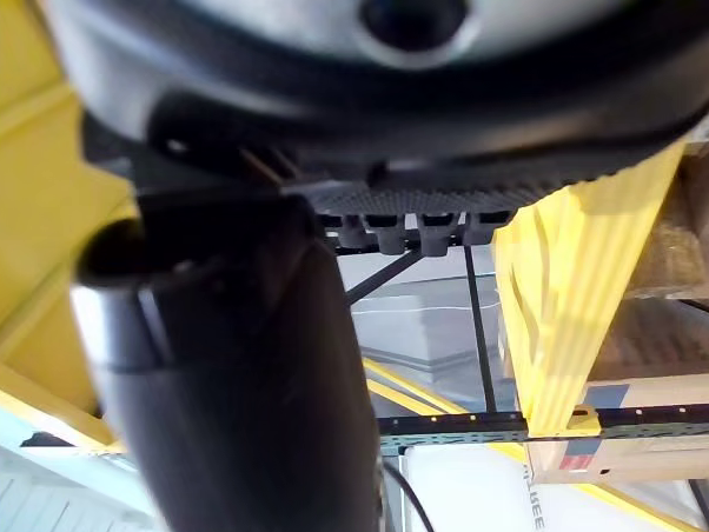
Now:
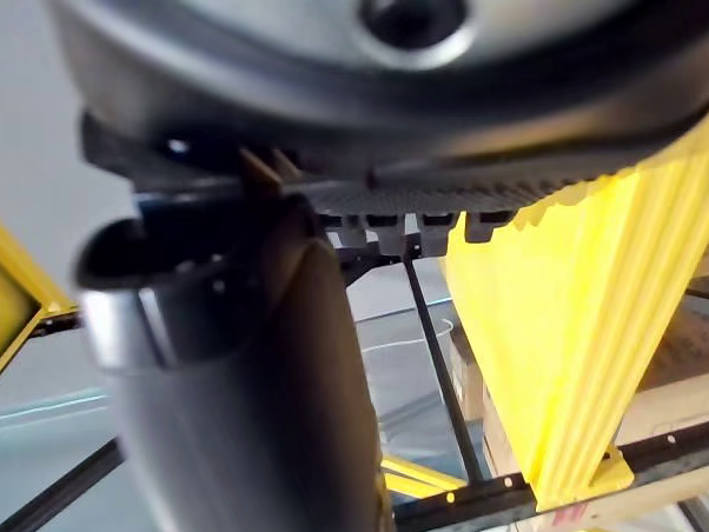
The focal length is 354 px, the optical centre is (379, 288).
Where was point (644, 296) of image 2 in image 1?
[564, 325]
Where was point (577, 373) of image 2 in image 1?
[532, 359]
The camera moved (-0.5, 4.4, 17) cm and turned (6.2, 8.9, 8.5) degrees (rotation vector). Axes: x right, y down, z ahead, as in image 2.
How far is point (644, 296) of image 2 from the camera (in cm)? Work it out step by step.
Same point in image 1: (564, 325)
Lens distortion: small
Corrected for the turn = (564, 325) rotated by (-6.2, -8.9, -8.5) degrees = (507, 338)
Shift in x = 507 - 644 = -137 px
Pixels from centre = 507 - 379 = 128 px
Depth = (focal length × move right - pixels from centre × move ahead) / shift = (354 × (-0.5) - 128 × 17) / (-137) = (-177 - 2176) / (-137) = -2353 / (-137) = 17.2 cm
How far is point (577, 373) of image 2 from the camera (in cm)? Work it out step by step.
Same point in image 1: (532, 359)
Lens distortion: small
Corrected for the turn = (532, 359) rotated by (-6.2, -8.9, -8.5) degrees = (484, 376)
Shift in x = 484 - 577 = -93 px
Pixels from centre = 484 - 379 = 105 px
Depth = (focal length × move right - pixels from centre × move ahead) / shift = (354 × (-0.5) - 105 × 17) / (-93) = (-177 - 1785) / (-93) = -1962 / (-93) = 21.1 cm
